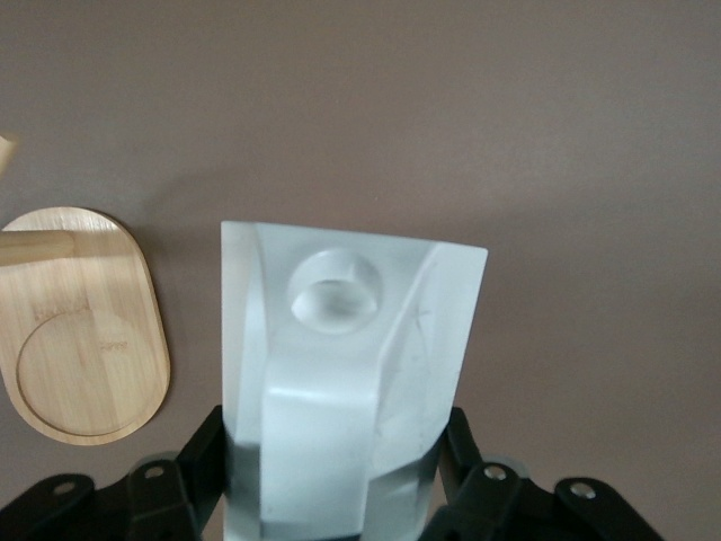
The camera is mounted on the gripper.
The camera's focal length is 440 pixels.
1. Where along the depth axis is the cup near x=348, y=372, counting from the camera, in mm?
107
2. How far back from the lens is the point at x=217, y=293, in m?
0.415
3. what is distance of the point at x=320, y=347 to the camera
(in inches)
4.3
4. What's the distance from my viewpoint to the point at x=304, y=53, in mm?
403
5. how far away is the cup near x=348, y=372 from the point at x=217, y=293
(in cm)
33.6
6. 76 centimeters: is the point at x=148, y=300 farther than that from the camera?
No.
